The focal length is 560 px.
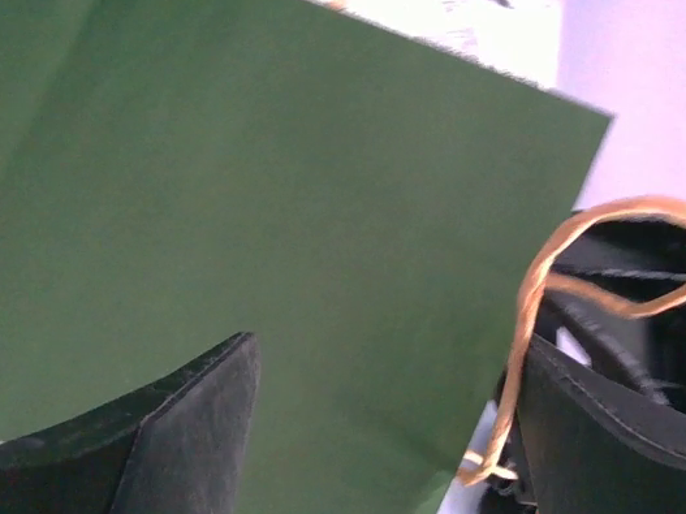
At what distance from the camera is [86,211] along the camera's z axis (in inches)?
9.06

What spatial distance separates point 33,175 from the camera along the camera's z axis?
9.40 inches

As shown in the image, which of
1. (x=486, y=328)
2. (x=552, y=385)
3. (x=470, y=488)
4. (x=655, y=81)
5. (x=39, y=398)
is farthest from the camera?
(x=470, y=488)

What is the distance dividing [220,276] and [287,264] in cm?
2.6

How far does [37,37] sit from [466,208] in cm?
19.3

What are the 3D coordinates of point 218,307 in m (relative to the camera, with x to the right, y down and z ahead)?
(-0.045, 0.019, 0.211)

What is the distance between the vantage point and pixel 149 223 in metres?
0.222

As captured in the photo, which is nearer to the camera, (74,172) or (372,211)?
(372,211)

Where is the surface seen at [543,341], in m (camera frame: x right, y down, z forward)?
(0.046, 0.020, 0.125)

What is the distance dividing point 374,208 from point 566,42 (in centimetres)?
65.3

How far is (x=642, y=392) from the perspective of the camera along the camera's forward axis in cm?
17.2

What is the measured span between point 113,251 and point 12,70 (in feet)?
0.304

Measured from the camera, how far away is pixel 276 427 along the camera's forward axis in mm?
199

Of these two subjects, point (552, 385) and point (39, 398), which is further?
point (39, 398)

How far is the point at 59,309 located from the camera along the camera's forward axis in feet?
0.748

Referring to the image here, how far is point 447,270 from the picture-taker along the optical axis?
7.51 inches

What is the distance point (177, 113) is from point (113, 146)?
0.096ft

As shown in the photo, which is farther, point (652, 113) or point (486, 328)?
point (652, 113)

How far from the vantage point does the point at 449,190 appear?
0.194m

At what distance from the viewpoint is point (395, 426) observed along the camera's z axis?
0.189 m

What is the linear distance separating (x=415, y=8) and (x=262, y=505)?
446 millimetres

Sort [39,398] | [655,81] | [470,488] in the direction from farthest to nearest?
[470,488]
[655,81]
[39,398]

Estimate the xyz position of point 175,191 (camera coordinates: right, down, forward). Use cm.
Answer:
(-6.3, -2.5, 22.1)
